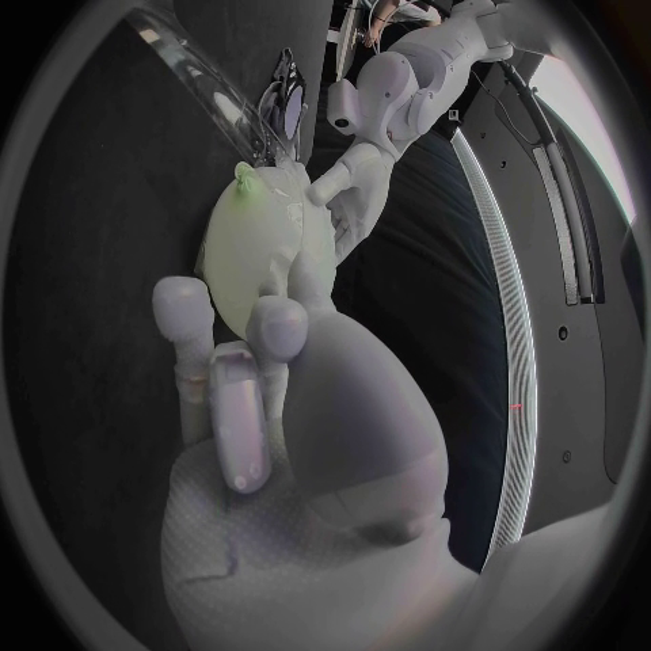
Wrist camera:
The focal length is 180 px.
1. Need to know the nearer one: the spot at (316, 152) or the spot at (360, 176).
the spot at (360, 176)
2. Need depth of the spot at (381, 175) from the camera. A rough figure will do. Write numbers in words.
twenty centimetres
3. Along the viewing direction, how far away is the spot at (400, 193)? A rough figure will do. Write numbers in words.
one hundred nine centimetres
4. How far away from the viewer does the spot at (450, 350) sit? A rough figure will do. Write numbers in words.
eighty-seven centimetres
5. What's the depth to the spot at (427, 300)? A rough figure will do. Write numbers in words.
ninety-one centimetres
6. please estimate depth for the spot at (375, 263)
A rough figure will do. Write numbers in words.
ninety-two centimetres
